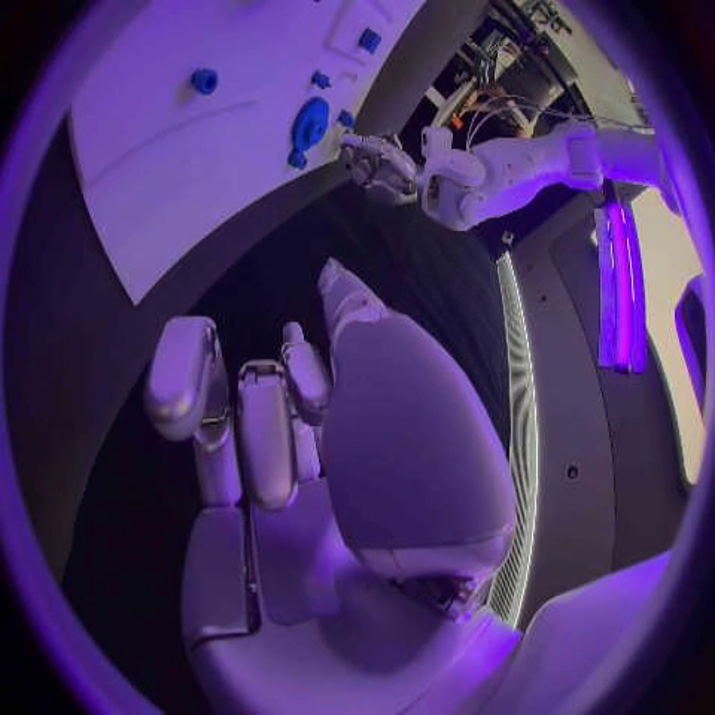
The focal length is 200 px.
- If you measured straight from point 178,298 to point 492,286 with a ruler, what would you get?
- 245.3 cm or so.
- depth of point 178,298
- Roughly 18.8 cm.
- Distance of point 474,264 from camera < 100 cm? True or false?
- false
